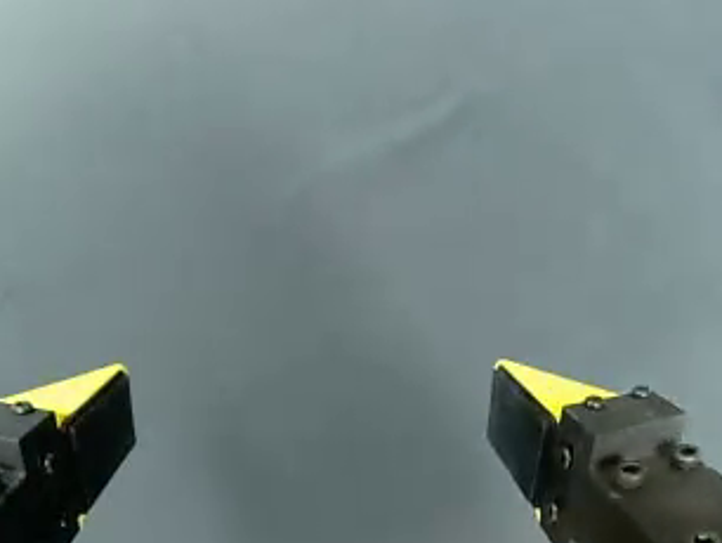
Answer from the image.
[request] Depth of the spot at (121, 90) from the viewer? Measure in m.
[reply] Roughly 0.314 metres.
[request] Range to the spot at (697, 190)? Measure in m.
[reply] It's about 0.293 metres away.
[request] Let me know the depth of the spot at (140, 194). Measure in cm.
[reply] Close to 28.9 centimetres.
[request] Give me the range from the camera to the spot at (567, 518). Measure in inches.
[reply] The spot at (567, 518) sits about 3.2 inches away.
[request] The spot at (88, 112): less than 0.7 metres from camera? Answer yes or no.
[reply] yes
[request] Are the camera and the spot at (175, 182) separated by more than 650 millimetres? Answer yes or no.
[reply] no
